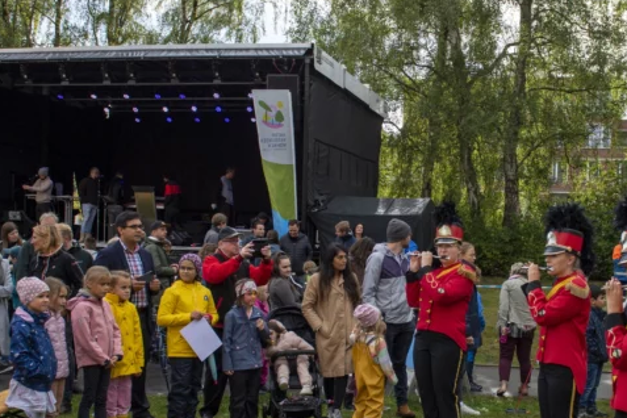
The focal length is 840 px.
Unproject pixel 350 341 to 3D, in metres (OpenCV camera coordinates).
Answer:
(0.38, 1.36, 8.57)

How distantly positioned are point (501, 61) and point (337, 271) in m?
17.0

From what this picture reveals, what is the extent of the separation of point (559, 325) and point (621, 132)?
21786 millimetres

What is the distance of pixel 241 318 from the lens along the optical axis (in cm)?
854

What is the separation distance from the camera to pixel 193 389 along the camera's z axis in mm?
8536

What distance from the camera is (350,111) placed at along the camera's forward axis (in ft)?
58.7

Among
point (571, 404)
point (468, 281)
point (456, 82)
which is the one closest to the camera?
point (571, 404)

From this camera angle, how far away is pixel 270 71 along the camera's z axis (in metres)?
15.4

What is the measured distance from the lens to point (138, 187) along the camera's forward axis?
20.2 meters

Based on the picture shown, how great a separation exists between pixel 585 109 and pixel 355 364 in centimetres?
1816

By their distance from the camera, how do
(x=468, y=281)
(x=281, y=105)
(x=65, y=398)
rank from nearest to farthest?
(x=468, y=281)
(x=65, y=398)
(x=281, y=105)

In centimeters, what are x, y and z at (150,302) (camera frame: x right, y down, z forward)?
(-186, 110, 991)

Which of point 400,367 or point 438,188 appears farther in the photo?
point 438,188

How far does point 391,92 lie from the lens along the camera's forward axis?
993 inches

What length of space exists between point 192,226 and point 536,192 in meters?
11.8

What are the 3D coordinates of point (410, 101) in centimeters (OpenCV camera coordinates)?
(293, -320, 2521)

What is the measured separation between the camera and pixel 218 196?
2110 centimetres

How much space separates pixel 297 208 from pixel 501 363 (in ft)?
19.0

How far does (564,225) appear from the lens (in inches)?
233

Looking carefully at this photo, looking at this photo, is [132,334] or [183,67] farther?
[183,67]

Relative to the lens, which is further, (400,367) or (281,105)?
(281,105)

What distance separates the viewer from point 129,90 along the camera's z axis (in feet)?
60.7

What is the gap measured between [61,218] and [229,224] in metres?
3.71
